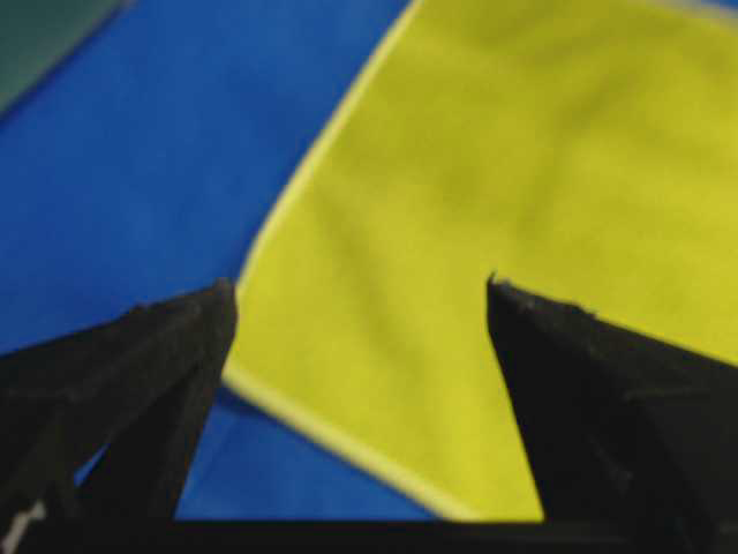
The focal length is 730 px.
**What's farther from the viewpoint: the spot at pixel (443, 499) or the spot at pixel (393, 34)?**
That's the spot at pixel (393, 34).

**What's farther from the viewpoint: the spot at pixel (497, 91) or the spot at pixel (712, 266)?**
That's the spot at pixel (497, 91).

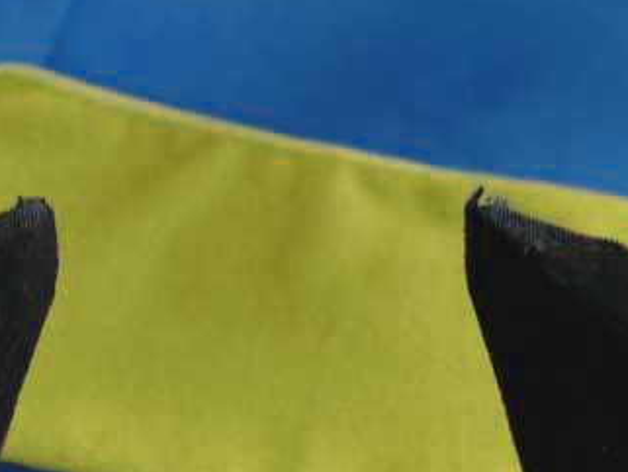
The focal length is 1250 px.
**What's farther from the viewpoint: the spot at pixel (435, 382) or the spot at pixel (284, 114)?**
That's the spot at pixel (284, 114).

